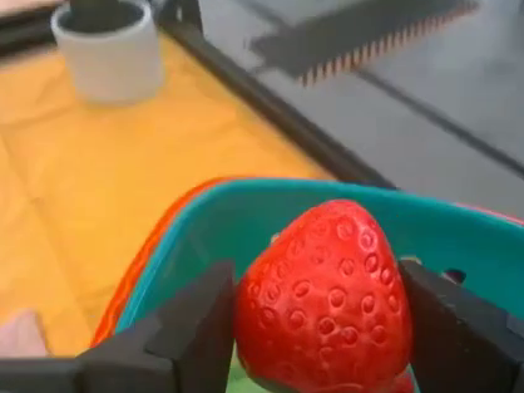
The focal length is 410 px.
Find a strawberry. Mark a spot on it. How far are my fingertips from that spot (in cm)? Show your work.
Where the fingertips would meet: pixel (313, 291), depth ≈ 10.9 cm
Strawberry: pixel (325, 301), depth ≈ 8.8 cm
Forward = object depth - fingertip depth = 8.8 - 10.9 = -2.1 cm
Right of the fingertips ≈ 0.1 cm
Down from the fingertips ≈ -0.1 cm
Distance = sqrt(forward^2 + right^2 + down^2) = sqrt((-2.1)^2 + 0.1^2 + (-0.1)^2) = 2.1 cm
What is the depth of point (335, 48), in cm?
213.6
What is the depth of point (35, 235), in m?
0.323
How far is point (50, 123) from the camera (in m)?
0.410
